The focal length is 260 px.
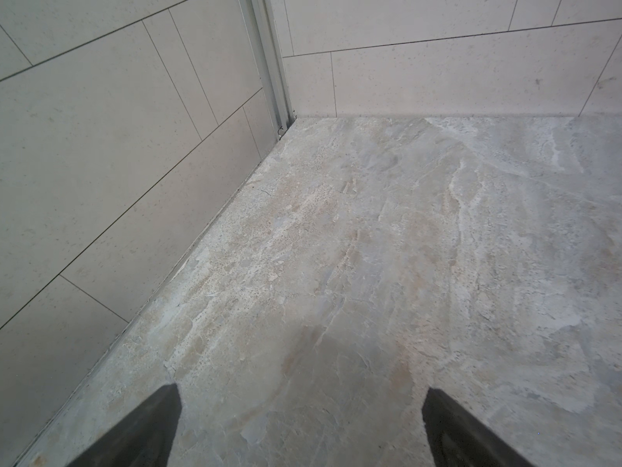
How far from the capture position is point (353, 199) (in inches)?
10.79

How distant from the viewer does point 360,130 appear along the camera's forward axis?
1.210ft

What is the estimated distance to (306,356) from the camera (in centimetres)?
18.1

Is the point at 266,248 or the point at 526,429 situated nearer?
the point at 526,429

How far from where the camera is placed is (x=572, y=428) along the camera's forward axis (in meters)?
0.133

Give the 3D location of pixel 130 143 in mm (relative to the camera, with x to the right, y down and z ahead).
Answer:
(-175, -82, 253)

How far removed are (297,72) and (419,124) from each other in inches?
7.78

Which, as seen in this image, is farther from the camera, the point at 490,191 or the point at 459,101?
the point at 459,101

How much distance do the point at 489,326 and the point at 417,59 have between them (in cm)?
30.5

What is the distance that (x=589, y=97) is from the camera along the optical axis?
11.52 inches

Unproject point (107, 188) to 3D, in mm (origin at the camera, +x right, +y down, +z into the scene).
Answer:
(-188, -39, 238)

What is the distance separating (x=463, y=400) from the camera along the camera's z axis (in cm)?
14.8

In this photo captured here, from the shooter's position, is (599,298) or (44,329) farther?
(44,329)

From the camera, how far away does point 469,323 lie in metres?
0.174

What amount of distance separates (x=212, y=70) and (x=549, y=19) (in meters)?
0.363

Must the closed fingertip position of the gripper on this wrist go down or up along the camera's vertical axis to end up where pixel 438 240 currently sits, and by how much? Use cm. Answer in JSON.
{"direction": "up", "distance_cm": 4.8}

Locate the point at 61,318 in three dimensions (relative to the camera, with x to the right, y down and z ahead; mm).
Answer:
(-214, 68, 216)

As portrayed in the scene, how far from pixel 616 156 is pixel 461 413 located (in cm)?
30.7

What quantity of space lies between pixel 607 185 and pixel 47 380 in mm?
495

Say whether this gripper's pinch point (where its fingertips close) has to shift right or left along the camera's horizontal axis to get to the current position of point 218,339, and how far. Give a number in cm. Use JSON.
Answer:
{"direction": "left", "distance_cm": 7.1}

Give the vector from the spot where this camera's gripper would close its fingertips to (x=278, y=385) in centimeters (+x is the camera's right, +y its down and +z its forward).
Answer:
(-1.9, 4.2, 8.0)

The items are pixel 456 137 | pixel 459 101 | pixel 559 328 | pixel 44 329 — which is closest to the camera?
pixel 559 328

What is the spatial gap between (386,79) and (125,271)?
1.255 feet

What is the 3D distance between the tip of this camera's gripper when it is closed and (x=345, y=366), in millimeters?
88

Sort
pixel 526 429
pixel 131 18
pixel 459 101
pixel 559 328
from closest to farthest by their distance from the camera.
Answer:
pixel 526 429 < pixel 559 328 < pixel 131 18 < pixel 459 101

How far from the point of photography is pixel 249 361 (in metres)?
0.186

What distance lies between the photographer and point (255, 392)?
0.171m
